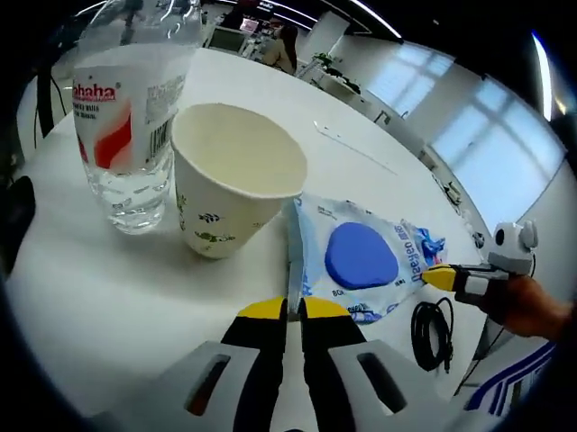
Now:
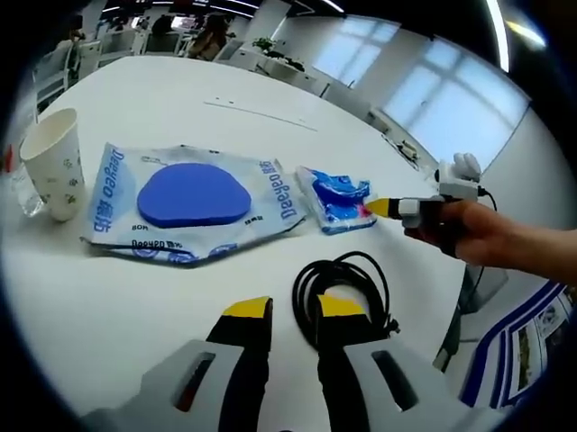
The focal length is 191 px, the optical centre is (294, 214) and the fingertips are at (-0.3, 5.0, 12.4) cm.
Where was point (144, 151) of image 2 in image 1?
[317, 199]
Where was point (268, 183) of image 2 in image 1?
[404, 249]
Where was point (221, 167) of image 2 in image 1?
[376, 230]
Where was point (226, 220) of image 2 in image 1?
[386, 282]
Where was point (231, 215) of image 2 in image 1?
[391, 279]
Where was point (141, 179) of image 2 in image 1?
[324, 235]
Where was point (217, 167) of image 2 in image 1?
[374, 230]
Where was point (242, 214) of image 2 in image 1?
[395, 277]
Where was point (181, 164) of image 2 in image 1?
[350, 223]
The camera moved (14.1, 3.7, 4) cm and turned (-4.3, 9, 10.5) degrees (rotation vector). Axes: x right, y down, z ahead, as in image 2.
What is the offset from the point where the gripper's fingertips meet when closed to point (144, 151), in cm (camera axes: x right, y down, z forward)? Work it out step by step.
In image 1: (317, 199)
Lens distortion: too large to triangulate
Estimated depth: about 15.2 cm
Right of the camera: about -16.4 cm
Down from the camera: about -6.9 cm
Offset = (right, down, depth) - fingertips = (-16.4, -6.9, 15.2) - (-0.3, 5.0, 12.4) = (-16.1, -11.9, 2.8) cm
Between the fingers? no
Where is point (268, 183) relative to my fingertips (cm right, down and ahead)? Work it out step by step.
In image 1: (404, 249)
Lens distortion: too large to triangulate
Estimated depth: about 20.6 cm
Right of the camera: about -2.9 cm
Down from the camera: about -3.5 cm
Offset = (right, down, depth) - fingertips = (-2.9, -3.5, 20.6) - (-0.3, 5.0, 12.4) = (-2.6, -8.5, 8.2) cm
Between the fingers? no
